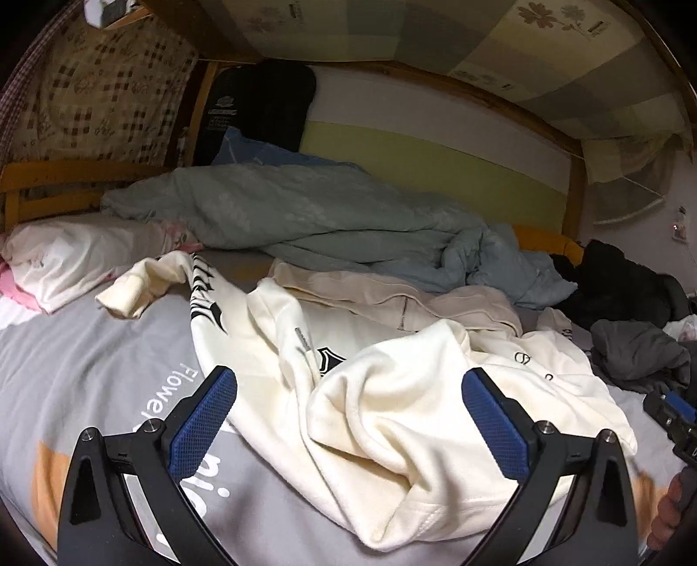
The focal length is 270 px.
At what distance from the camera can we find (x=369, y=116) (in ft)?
3.296

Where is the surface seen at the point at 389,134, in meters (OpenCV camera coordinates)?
(0.197, -0.687, 1.029)

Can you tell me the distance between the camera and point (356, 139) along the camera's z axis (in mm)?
1037

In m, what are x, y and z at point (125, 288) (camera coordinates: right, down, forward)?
(-0.305, -0.001, 0.277)

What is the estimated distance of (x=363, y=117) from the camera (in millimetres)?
1007

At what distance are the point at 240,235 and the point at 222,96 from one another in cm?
83.5

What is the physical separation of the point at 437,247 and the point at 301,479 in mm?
736

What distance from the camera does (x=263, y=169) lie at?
75.1 cm

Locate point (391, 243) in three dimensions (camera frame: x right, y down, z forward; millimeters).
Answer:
(128, -126, 721)

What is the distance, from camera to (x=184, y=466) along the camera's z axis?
5.8 centimetres

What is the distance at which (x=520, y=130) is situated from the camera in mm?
979

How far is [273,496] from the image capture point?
0.136 meters

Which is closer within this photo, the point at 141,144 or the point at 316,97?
the point at 141,144

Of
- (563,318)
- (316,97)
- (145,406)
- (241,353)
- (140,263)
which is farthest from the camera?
(316,97)

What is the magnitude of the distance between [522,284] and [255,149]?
1132 mm

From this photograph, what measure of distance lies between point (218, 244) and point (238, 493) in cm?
64.0

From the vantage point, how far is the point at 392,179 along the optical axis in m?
1.082

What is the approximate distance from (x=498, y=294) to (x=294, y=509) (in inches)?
21.89

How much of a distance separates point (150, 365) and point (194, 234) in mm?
505

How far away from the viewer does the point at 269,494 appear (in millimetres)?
137

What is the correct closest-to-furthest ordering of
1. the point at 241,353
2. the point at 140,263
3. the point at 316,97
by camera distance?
the point at 241,353 < the point at 140,263 < the point at 316,97

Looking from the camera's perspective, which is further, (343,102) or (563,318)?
(343,102)

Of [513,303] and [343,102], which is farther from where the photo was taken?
[343,102]
